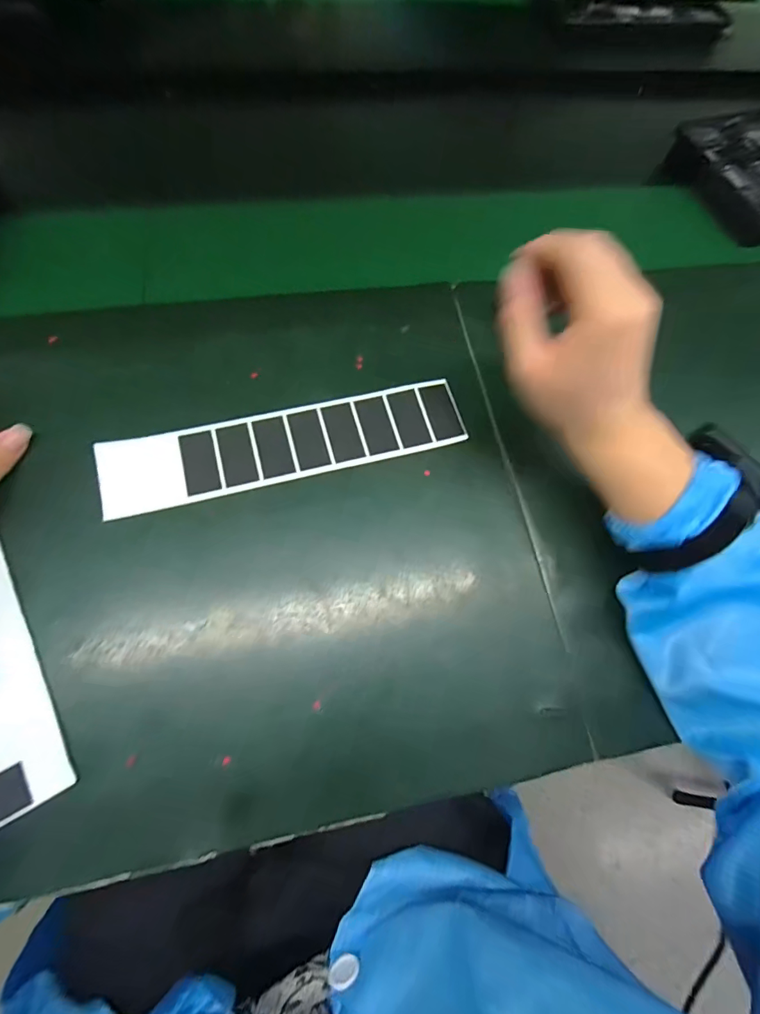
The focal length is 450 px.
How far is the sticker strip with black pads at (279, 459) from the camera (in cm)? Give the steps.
Edge pixels: (99, 482), (460, 414)
Real size ~ 27.7 cm
Apparent size = sqrt((460 - 99)**2 + (482 - 414)**2) = 367 px
Distance from the camera = focal length * real size / apparent size = 450 * 27.7 / 367 = 34.0 cm
